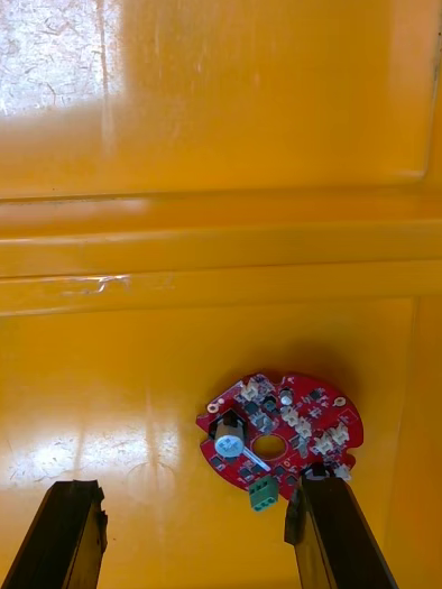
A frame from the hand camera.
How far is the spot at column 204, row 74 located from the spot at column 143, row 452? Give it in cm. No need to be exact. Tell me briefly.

I get 21 centimetres.

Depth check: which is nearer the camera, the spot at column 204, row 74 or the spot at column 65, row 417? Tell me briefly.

The spot at column 204, row 74 is closer.

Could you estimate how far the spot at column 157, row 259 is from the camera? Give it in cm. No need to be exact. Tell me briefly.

Around 16 centimetres.

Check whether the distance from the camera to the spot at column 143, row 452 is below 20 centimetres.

no

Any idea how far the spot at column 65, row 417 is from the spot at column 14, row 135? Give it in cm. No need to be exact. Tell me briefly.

~15 centimetres

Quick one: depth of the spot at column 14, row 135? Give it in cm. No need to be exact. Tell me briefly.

That's 20 centimetres.

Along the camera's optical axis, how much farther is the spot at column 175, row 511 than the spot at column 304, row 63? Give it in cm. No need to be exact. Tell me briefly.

My estimate is 8 centimetres.

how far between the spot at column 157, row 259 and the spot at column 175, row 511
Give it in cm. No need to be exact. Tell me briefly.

Straight line: 19 centimetres.

